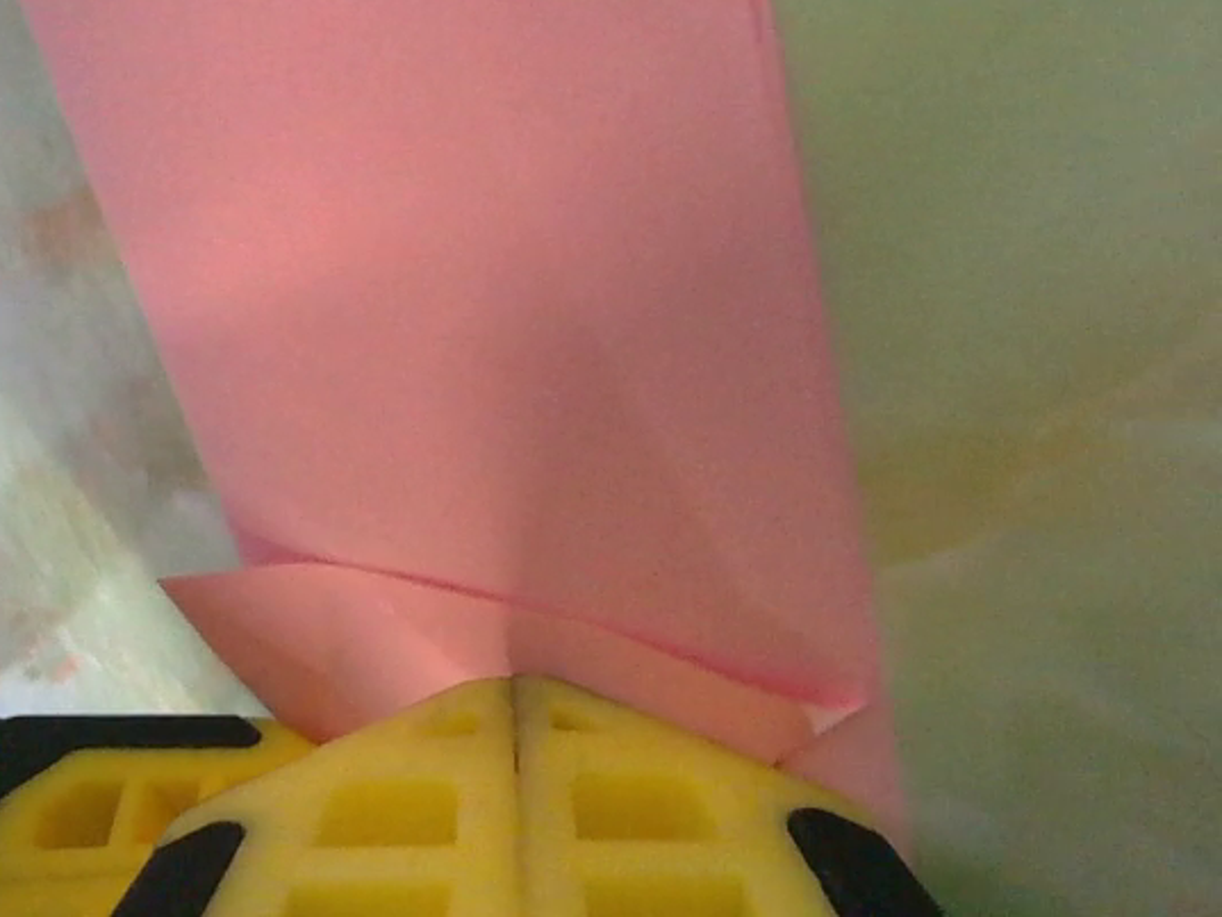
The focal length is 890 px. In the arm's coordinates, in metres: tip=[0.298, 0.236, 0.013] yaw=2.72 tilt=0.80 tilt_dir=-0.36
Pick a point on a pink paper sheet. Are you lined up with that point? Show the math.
Pink paper sheet: pixel (419, 96)
Spot straight below the gripper: (535, 704)
Error right in the image ≈ -0.010 m
Error up in the image ≈ 0.062 m
Image right, in the arm's axes = (cos(yaw), sin(yaw)) = (cos(2.72), sin(2.72)) = (-0.912, 0.409)
Image up, in the arm's axes = (-sin(yaw), cos(yaw)) = (-0.409, -0.912)
Move = error right × image right + error up × image up = -0.010 × (-0.912, 0.409) + 0.062 × (-0.409, -0.912) = (-0.016, -0.061) m
Goal = tip + move = (0.298, 0.236) + (-0.016, -0.061) = (0.282, 0.175) m
Distance to move = √((-0.016)² + (-0.061)²) = 0.063 m
Lined up (within 0.02 m)? 0.063 ≥ 0.02, so no
